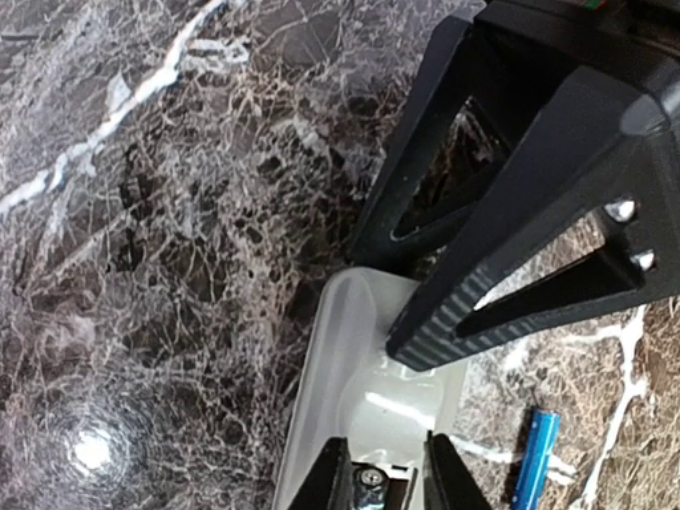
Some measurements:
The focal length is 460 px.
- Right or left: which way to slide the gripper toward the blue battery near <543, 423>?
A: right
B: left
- A
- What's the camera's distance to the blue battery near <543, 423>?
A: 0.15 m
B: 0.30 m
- A
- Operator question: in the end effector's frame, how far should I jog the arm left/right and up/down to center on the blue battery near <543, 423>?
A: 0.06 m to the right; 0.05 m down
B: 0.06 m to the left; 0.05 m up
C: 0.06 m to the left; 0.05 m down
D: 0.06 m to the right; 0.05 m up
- A
